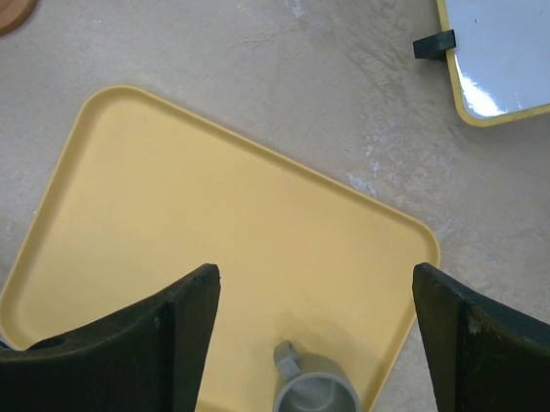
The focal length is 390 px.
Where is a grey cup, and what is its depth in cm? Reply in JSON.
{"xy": [314, 410], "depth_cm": 32.1}
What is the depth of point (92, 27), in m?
0.29
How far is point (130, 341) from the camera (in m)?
0.08
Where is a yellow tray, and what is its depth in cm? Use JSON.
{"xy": [195, 205], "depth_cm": 30.7}
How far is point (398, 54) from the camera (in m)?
0.32
